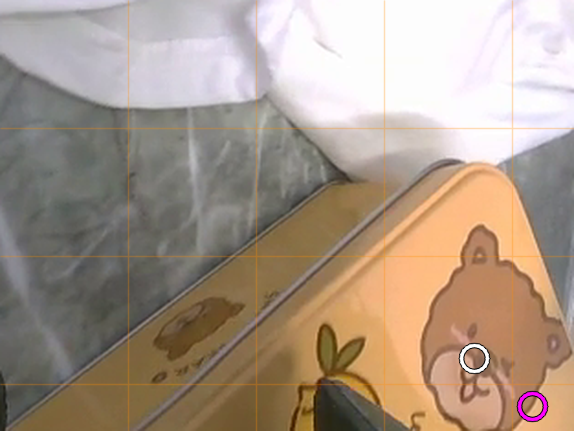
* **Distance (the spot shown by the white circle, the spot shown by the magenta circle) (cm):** 3
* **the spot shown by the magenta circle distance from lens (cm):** 21
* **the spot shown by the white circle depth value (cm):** 20
